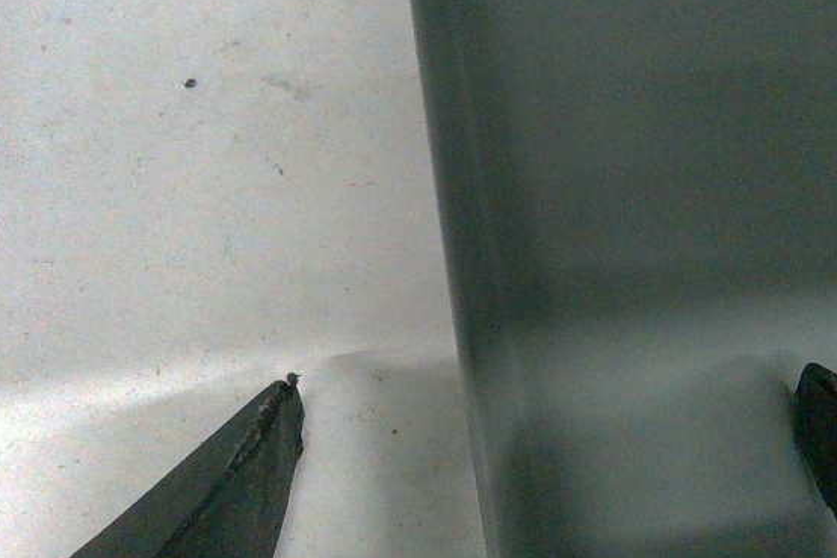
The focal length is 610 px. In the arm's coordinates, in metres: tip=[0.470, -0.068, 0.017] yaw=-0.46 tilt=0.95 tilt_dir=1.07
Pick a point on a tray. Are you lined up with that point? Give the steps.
Tray: at (688, 158)
Spot straight below the gripper: (537, 399)
Offset right in the picture ~ 0.034 m
Offset up in the picture ~ 0.049 m
Picture right, in the arm's axes = (cos(yaw), sin(yaw)) = (cos(-0.46), sin(-0.46)) = (0.896, -0.444)
Picture up, in the arm's axes = (-sin(yaw), cos(yaw)) = (0.444, 0.896)
Move = offset right * picture right + offset up * picture up = 0.034 * (0.896, -0.444) + 0.049 * (0.444, 0.896) = (0.052, 0.029) m
Target = tip + move = (0.470, -0.068) + (0.052, 0.029) = (0.522, -0.039) m
Distance to move = sqrt(0.052**2 + 0.029**2) = 0.060 m
Lined up (within 0.02 m)? 0.060 >= 0.02, so no
